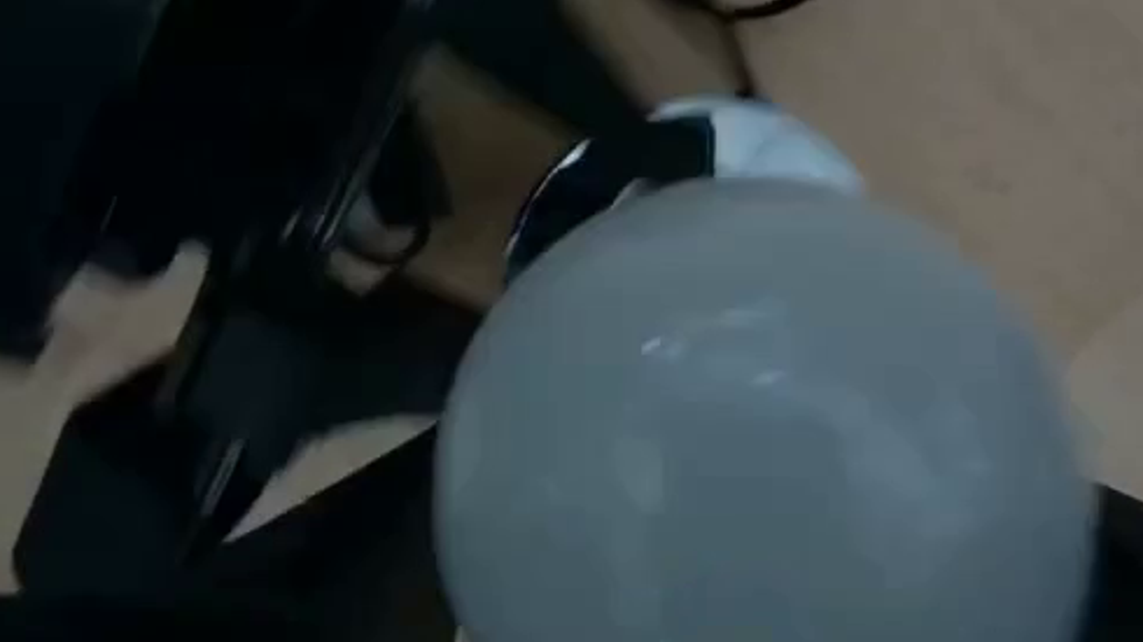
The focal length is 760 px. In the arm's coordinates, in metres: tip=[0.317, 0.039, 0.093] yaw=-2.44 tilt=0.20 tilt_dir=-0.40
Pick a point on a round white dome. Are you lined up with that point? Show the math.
Round white dome: at (763, 461)
Where the gripper would land: (700, 432)
Error right in the image ≈ 0.004 m
Error up in the image ≈ 0.012 m (measured parallel to the ground, though from here the point appears below the landing spot)
Image right, in the arm's axes = (cos(yaw), sin(yaw)) = (cos(-2.44), sin(-2.44)) = (-0.764, -0.645)
Image up, in the arm's axes = (-sin(yaw), cos(yaw)) = (0.645, -0.764)
Move = error right × image right + error up × image up = 0.004 × (-0.764, -0.645) + 0.012 × (0.645, -0.764) = (0.005, -0.012) m
Goal = tip + move = (0.317, 0.039) + (0.005, -0.012) = (0.322, 0.027) m
Length of the move = √(0.005² + (-0.012)²) = 0.013 m
Lined up (within 0.02 m)? 0.013 < 0.02, so yes
